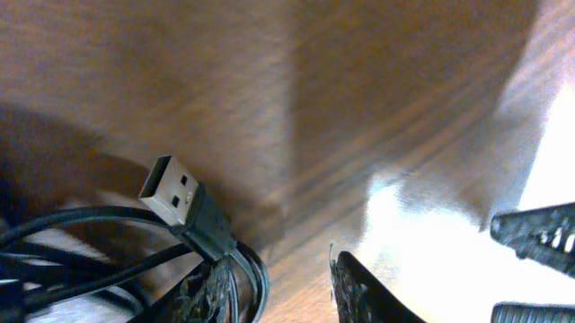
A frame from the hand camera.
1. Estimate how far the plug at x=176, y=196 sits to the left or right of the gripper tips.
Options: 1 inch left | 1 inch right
1 inch left
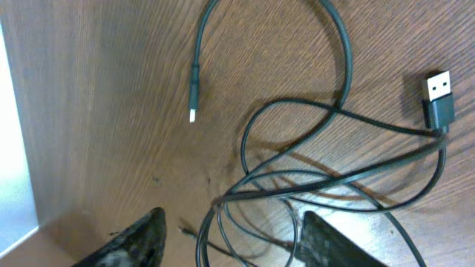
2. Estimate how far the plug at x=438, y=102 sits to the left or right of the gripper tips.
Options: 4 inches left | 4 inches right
4 inches right
